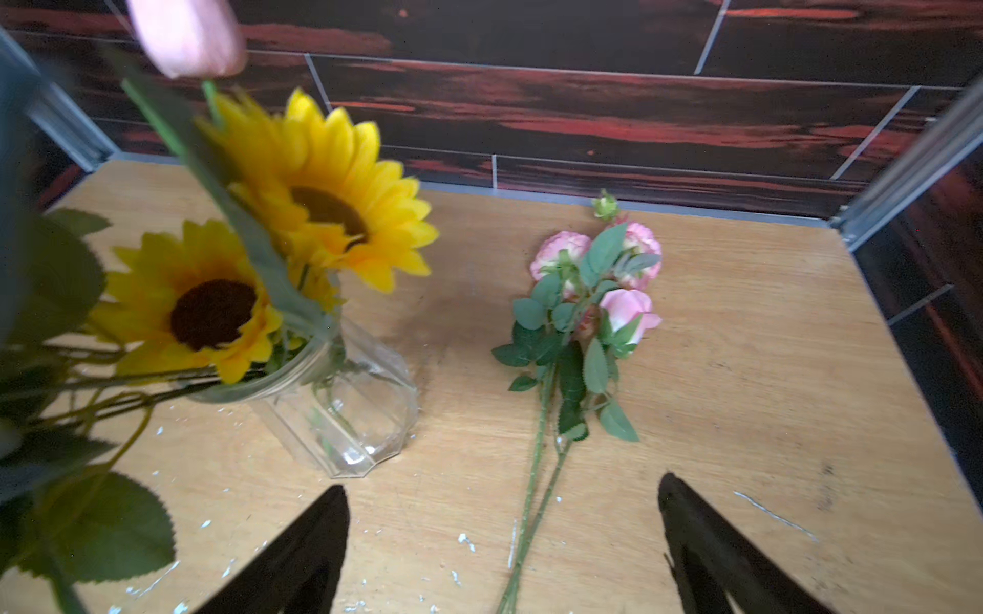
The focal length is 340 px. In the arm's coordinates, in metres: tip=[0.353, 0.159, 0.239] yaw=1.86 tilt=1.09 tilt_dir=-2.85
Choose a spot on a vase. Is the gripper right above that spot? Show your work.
Vase: at (336, 403)
Going straight down, the gripper lands at: (501, 546)
Offset right in the picture ≈ -0.118 m
Offset up in the picture ≈ 0.075 m
Picture right, in the arm's axes = (cos(yaw), sin(yaw)) = (cos(1.86), sin(1.86)) = (-0.285, 0.958)
Picture up, in the arm's axes = (-sin(yaw), cos(yaw)) = (-0.958, -0.285)
Move = offset right × picture right + offset up × picture up = -0.118 × (-0.285, 0.958) + 0.075 × (-0.958, -0.285) = (-0.038, -0.134) m
Target = tip + move = (0.353, 0.159) + (-0.038, -0.134) = (0.315, 0.025) m
Length of the move = √((-0.038)² + (-0.134)²) = 0.139 m
Lined up (within 0.02 m)? 0.139 ≥ 0.02, so no
